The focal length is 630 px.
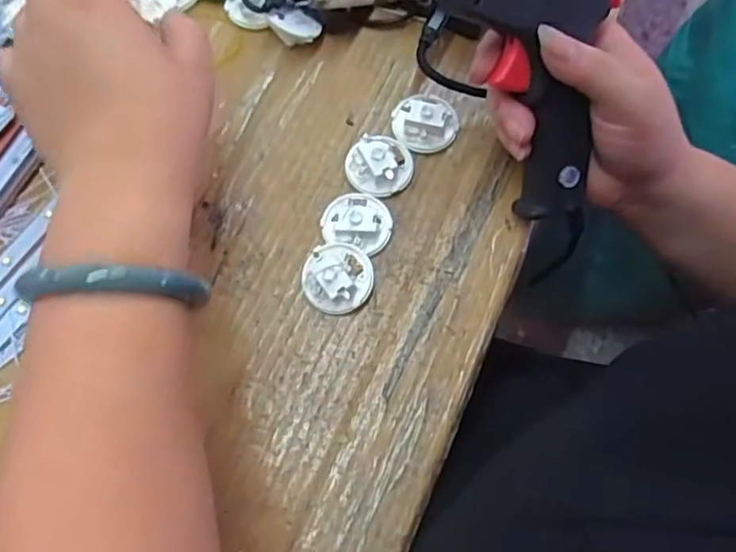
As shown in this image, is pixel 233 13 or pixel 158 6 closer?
pixel 158 6

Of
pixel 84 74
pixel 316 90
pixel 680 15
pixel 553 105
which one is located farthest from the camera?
pixel 680 15

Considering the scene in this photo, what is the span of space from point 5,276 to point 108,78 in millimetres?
152

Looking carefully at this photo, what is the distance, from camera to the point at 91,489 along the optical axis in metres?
0.211

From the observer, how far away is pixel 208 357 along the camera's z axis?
1.060 feet

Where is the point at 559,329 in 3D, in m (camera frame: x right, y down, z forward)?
(0.350, 0.098, 1.147)

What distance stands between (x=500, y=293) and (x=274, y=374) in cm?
12.9

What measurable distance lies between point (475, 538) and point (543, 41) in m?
0.217

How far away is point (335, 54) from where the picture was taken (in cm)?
39.9

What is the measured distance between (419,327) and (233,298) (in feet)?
0.336

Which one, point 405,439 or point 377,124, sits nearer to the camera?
point 405,439

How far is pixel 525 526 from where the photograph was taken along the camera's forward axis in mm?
214

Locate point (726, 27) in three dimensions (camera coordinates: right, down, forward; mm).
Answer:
(391, -272, 685)

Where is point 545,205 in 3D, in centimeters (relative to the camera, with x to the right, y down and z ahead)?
(9.5, -3.8, 33.6)

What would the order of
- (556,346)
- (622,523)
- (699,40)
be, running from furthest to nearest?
(556,346) → (699,40) → (622,523)

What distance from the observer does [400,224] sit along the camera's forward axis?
355mm

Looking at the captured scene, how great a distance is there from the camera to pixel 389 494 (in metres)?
0.307

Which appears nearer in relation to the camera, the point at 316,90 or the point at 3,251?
the point at 3,251

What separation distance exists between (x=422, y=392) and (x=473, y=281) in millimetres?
67

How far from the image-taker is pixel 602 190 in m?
0.346

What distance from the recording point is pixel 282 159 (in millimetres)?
371

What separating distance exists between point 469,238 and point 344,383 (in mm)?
107

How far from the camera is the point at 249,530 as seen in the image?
0.302 m
